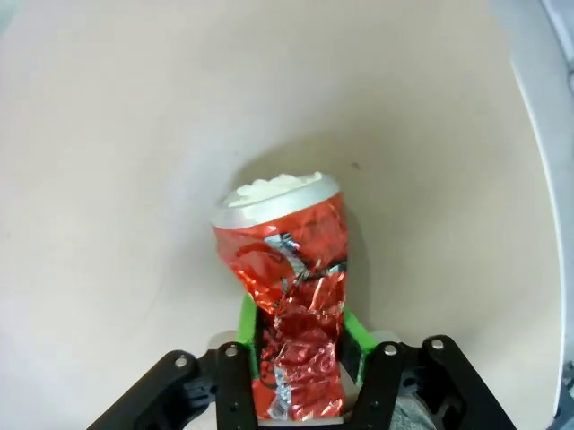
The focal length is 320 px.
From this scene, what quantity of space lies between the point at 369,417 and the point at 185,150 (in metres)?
0.129

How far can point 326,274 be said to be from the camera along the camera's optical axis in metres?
0.120

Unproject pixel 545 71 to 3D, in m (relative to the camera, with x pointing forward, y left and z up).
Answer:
(0.116, -0.132, 0.077)

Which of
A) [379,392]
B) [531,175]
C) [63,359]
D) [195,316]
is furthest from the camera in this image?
[63,359]

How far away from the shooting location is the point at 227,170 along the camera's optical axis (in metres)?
0.146

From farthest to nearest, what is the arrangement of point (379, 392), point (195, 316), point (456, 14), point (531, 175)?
1. point (195, 316)
2. point (531, 175)
3. point (456, 14)
4. point (379, 392)

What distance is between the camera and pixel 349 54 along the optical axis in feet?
0.407

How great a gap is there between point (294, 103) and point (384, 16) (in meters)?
0.056

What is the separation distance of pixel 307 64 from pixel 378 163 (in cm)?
5.4

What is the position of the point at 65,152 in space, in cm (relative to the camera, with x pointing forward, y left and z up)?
(14.6, 11.9, 3.7)

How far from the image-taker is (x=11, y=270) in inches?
7.07

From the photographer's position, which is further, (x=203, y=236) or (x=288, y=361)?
(x=203, y=236)

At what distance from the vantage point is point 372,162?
142 millimetres

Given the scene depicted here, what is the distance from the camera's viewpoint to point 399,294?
167mm

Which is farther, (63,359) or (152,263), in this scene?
(63,359)

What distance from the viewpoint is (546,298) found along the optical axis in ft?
0.548

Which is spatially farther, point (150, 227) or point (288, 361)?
point (150, 227)

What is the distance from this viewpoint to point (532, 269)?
159mm

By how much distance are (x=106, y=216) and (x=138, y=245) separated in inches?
0.94

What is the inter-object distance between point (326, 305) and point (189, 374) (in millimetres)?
57

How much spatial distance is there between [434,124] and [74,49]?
0.180 meters

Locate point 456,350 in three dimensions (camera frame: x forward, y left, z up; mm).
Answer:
(99, -60, -46)

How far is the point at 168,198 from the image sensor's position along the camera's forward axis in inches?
6.00
